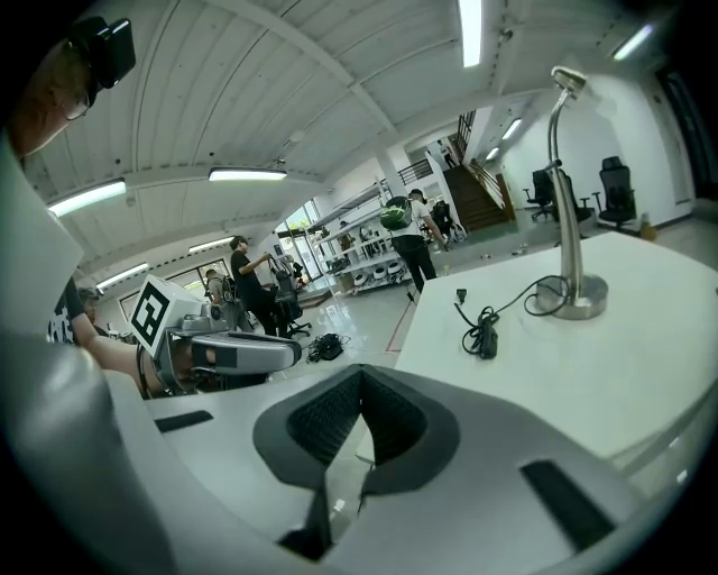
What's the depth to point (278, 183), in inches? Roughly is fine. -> 112 inches
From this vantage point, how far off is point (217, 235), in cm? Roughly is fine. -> 331 centimetres
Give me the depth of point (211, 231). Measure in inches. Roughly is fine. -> 117 inches
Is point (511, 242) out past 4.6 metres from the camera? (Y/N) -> N
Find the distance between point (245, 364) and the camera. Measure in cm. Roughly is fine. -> 13 centimetres
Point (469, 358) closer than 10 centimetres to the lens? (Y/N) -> N
